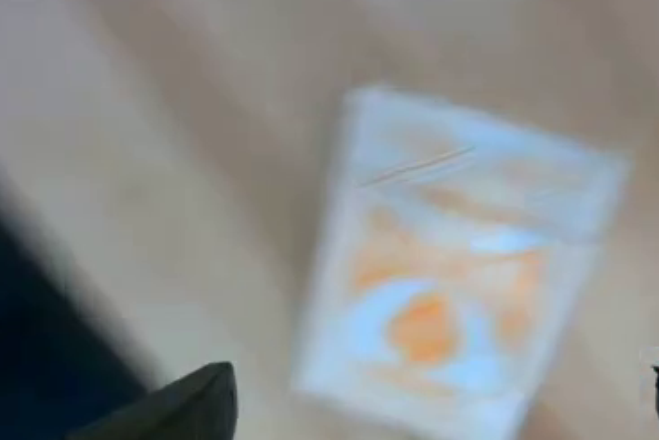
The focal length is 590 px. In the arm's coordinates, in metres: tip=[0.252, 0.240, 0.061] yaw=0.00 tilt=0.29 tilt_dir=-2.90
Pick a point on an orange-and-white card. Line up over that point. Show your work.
Orange-and-white card: at (455, 270)
Going straight down, the gripper lands at: (499, 292)
Offset right in the picture ≈ -0.011 m
Offset up in the picture ≈ 0.005 m
Picture right, in the arm's axes = (cos(yaw), sin(yaw)) = (cos(0.00), sin(0.00)) = (1.000, 0.000)
Picture up, in the arm's axes = (-sin(yaw), cos(yaw)) = (0.000, 1.000)
Move = offset right * picture right + offset up * picture up = -0.011 * (1.000, 0.000) + 0.005 * (0.000, 1.000) = (-0.011, 0.005) m
Goal = tip + move = (0.252, 0.240) + (-0.011, 0.005) = (0.241, 0.245) m
Distance to move = sqrt((-0.011)^2 + 0.005^2) = 0.012 m
Lined up before moving (within 0.02 m)? 0.012 < 0.02, so yes
